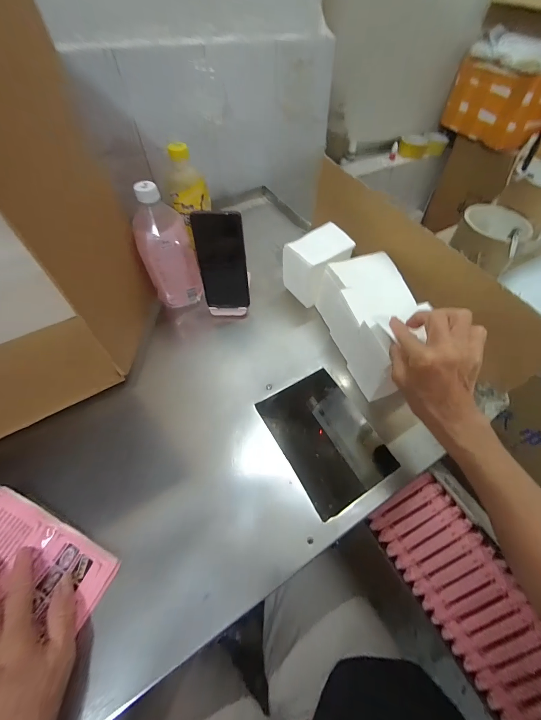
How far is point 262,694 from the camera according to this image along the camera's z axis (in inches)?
18.20

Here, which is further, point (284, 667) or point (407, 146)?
point (407, 146)

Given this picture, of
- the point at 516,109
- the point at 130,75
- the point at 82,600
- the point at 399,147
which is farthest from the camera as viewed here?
the point at 399,147

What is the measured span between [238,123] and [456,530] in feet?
2.695

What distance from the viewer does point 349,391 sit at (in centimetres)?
45.4

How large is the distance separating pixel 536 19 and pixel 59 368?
1310 millimetres

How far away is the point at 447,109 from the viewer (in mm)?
868

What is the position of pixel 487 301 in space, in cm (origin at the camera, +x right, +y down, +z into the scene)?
(28.1, -7.7, 35.8)

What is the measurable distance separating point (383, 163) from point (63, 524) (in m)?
1.156

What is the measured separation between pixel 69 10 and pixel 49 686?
0.722 meters

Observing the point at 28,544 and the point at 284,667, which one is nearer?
the point at 28,544

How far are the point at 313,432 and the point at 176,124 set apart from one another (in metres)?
0.643

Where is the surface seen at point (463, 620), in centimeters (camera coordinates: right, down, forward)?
(23.3, 30.7, 36.7)

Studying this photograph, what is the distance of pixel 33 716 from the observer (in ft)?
0.842

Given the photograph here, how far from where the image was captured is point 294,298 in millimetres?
554

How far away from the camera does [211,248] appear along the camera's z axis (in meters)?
0.454

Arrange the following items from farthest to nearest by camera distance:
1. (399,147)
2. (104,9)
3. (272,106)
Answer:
(399,147) > (272,106) > (104,9)

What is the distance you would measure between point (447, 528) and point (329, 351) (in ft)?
0.928

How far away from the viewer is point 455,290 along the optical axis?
0.392 metres

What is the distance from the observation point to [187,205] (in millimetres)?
490

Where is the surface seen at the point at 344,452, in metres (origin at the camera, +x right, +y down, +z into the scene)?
(0.144, 0.170, 0.568)

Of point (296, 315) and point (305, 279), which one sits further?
point (296, 315)

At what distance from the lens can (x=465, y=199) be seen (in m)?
0.962
